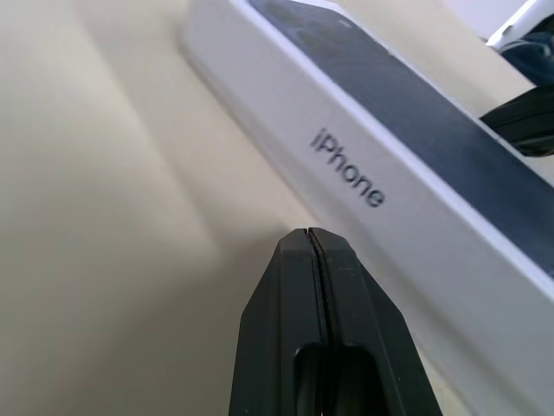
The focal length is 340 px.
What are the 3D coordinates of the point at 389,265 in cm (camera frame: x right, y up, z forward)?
(3.1, -1.5, 9.4)

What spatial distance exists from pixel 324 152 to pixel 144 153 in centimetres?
5.4

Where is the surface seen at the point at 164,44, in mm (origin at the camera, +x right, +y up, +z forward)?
(-44, 65, 131)

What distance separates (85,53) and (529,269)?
0.470ft

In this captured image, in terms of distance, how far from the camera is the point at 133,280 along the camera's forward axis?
8.2 centimetres

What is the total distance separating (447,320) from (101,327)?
0.083 meters

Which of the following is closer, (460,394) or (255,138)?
(460,394)

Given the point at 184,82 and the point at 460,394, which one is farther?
the point at 184,82

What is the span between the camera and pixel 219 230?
9.9 centimetres

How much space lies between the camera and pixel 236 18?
0.111 m

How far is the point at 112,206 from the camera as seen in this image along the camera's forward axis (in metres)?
0.089

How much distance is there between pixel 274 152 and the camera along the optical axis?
0.382 ft

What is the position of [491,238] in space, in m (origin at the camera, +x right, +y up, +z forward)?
(0.049, -0.006, 0.078)

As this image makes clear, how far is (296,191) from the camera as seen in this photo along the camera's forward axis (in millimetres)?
114

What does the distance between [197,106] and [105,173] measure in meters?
0.043

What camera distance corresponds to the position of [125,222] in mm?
89

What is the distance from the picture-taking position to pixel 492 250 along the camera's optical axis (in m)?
0.076

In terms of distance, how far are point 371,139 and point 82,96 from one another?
8.7cm

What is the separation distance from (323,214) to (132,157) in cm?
6.0

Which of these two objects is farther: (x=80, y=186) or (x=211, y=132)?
(x=211, y=132)

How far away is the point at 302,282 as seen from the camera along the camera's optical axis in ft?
0.223
